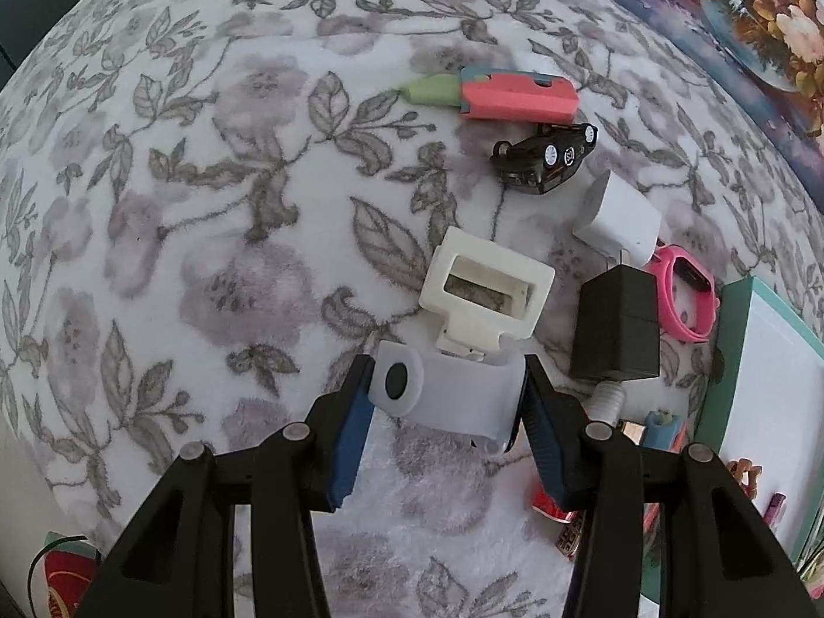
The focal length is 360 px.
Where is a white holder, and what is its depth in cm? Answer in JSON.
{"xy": [439, 391], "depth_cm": 9.0}
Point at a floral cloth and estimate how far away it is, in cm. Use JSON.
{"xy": [218, 201], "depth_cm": 15.8}
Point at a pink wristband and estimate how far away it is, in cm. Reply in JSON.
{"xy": [670, 259], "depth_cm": 18.2}
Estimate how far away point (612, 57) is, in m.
0.246
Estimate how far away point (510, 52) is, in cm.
21.3
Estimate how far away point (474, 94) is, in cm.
17.9
